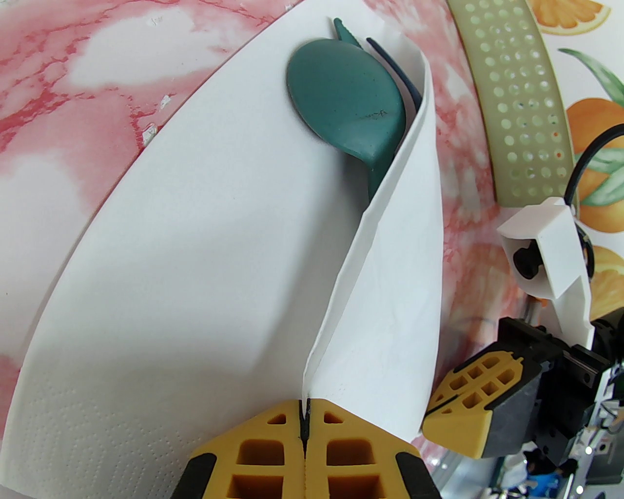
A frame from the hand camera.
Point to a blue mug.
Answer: I can't answer that: there isn't a blue mug in the photo.
